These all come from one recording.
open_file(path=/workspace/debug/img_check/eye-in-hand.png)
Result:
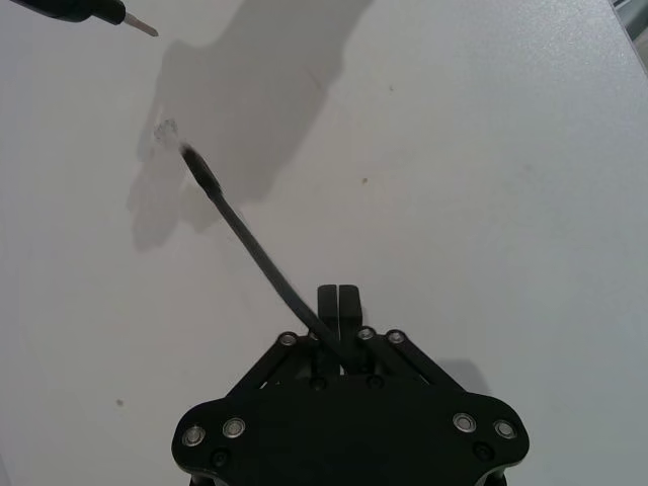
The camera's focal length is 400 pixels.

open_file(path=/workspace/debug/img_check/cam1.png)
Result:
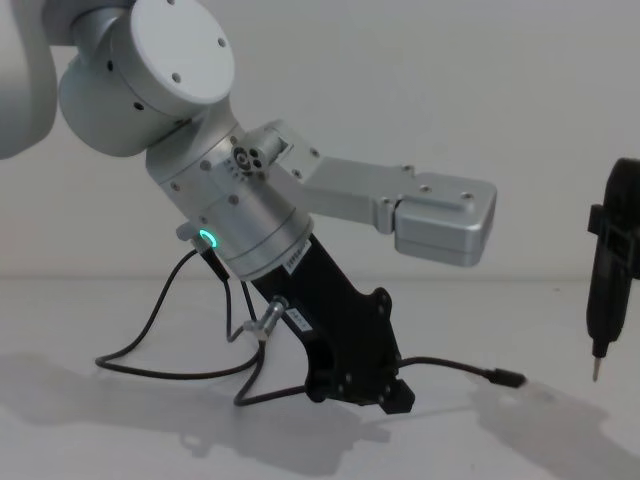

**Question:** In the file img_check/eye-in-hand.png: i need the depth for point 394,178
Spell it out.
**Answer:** nine inches

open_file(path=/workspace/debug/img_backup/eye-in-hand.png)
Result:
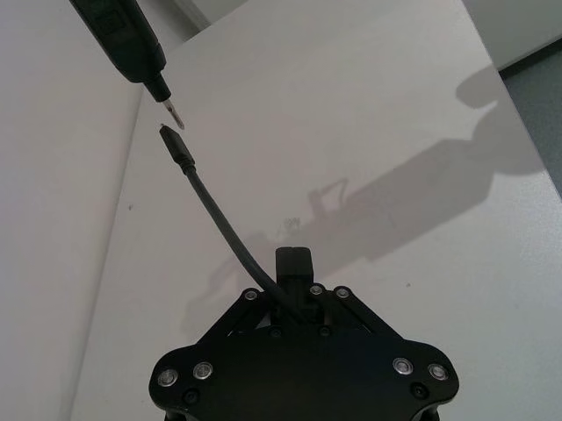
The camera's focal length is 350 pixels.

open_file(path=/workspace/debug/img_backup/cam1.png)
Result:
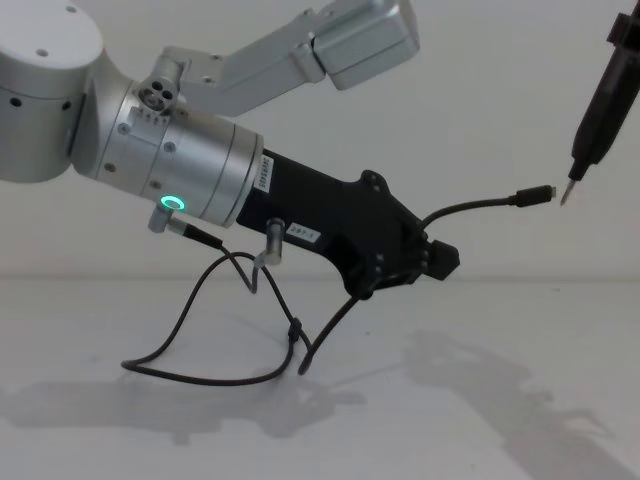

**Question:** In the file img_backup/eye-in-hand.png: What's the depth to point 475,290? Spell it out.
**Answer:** ten inches

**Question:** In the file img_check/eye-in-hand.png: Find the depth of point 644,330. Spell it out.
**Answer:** seven inches

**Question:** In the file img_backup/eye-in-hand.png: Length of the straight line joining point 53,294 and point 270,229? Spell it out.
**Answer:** thirteen inches

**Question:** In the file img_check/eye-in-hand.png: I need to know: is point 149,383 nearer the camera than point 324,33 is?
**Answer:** no

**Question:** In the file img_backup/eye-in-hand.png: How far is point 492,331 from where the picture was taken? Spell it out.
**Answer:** ten inches

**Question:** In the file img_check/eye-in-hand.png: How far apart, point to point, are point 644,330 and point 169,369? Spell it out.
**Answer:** eleven inches

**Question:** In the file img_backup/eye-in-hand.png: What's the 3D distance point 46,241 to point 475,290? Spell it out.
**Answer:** twenty-two inches

